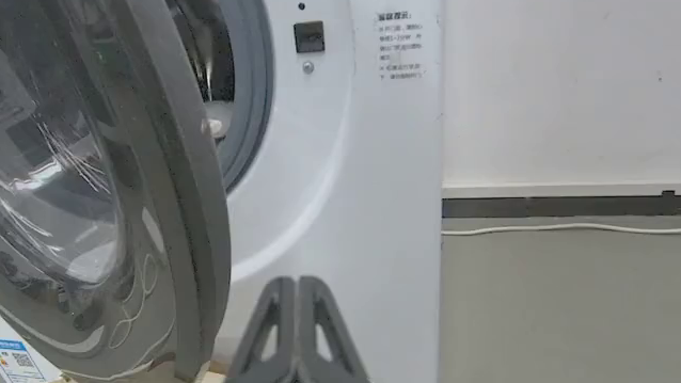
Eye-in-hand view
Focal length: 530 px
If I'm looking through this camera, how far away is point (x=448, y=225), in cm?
105.7 centimeters.
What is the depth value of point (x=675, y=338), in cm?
74.9 centimeters.
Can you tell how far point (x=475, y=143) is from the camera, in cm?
101.3 centimeters.
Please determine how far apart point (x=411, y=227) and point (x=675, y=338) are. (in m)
0.520 meters.
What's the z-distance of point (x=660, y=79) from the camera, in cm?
92.1 centimeters.
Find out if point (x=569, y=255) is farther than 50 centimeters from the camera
Yes.
